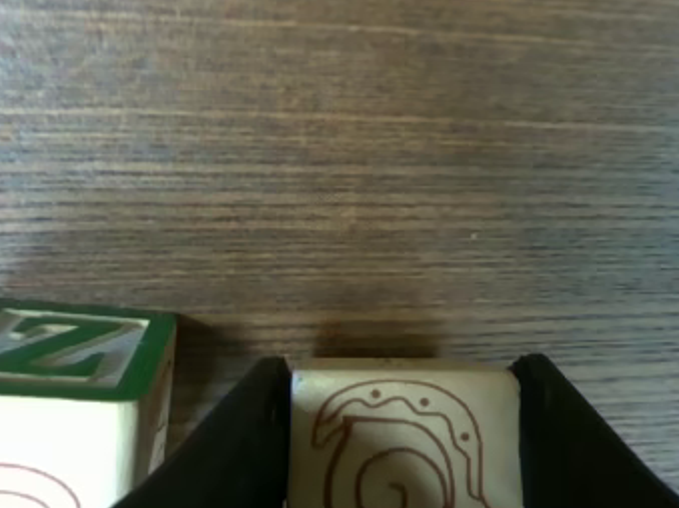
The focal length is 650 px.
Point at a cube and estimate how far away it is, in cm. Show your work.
Location: (407, 423)
Edge pixels: (291, 441), (517, 441)
Apparent size = 517 - 291 = 226 px
Actual size ≈ 3.1 cm
Depth = focal length × actual size / apparent size = 650 × 3.1 / 226 = 8.9 cm
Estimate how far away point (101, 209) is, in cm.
10.6
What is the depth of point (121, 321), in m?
0.104
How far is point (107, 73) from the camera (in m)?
0.103
